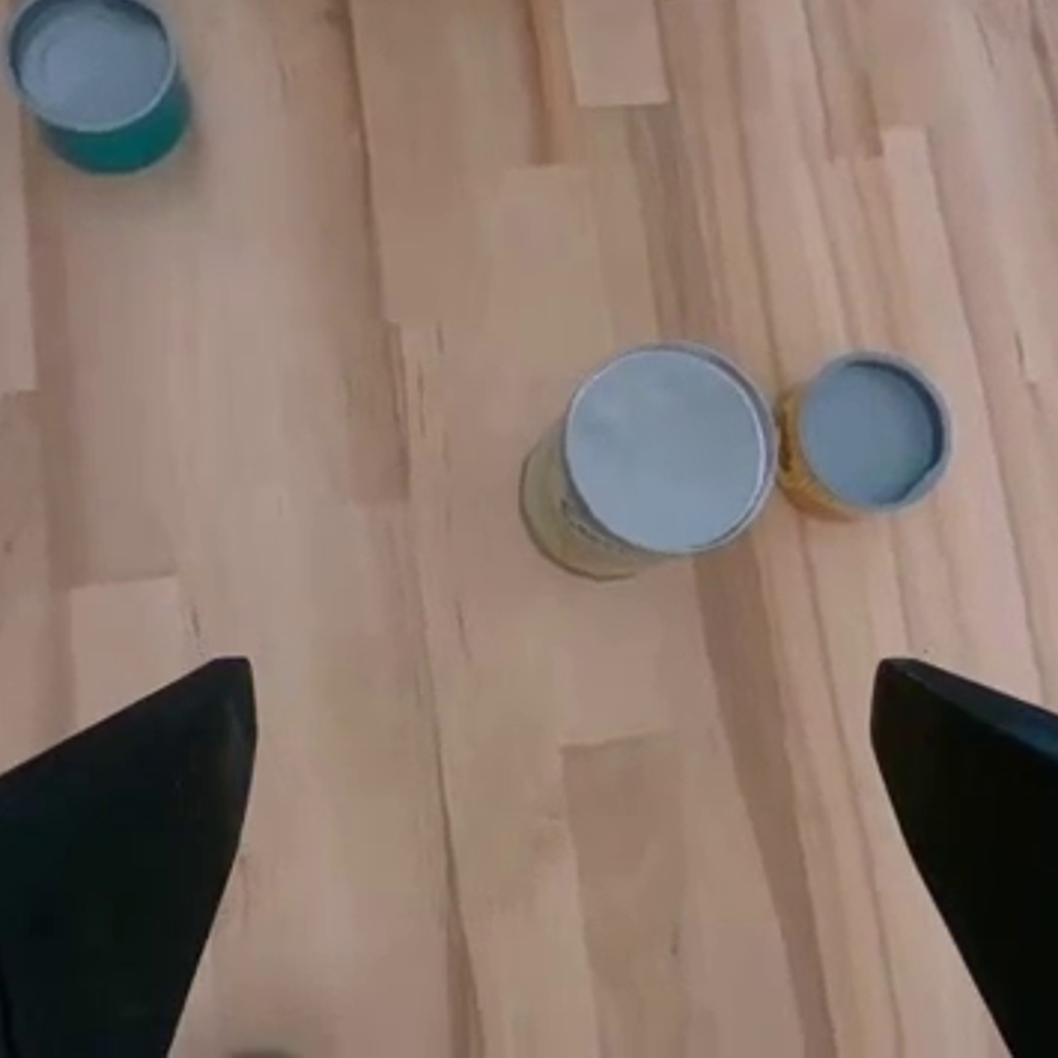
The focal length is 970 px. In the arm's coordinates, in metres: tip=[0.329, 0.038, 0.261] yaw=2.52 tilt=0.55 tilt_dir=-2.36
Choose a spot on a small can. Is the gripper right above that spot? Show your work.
Small can: pixel (651, 463)
Spot straight below the gripper: (441, 702)
Gap right in the image ≈ 0.059 m
Gap up in the image ≈ 0.073 m
Image right, in the arm's axes = (cos(yaw), sin(yaw)) = (cos(2.52), sin(2.52)) = (-0.813, 0.582)
Image up, in the arm's axes = (-sin(yaw), cos(yaw)) = (-0.582, -0.813)
Move = gap right × image right + gap up × image up = 0.059 × (-0.813, 0.582) + 0.073 × (-0.582, -0.813) = (-0.090, -0.025) m
Goal = tip + move = (0.329, 0.038) + (-0.090, -0.025) = (0.239, 0.013) m
Distance to move = √((-0.090)² + (-0.025)²) = 0.093 m
Lined up (within 0.02 m)? 0.093 ≥ 0.02, so no
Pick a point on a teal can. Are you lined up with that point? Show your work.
Teal can: pixel (87, 34)
Spot straight below the gripper: (441, 702)
Gap right in the image ≈ -0.143 m
Gap up in the image ≈ 0.253 m
Image right, in the arm's axes = (cos(yaw), sin(yaw)) = (cos(2.52), sin(2.52)) = (-0.813, 0.582)
Image up, in the arm's axes = (-sin(yaw), cos(yaw)) = (-0.582, -0.813)
Move = gap right × image right + gap up × image up = -0.143 × (-0.813, 0.582) + 0.253 × (-0.582, -0.813) = (-0.031, -0.289) m
Goal = tip + move = (0.329, 0.038) + (-0.031, -0.289) = (0.298, -0.251) m
Distance to move = √((-0.031)² + (-0.289)²) = 0.291 m
Lined up (within 0.02 m)? 0.291 ≥ 0.02, so no
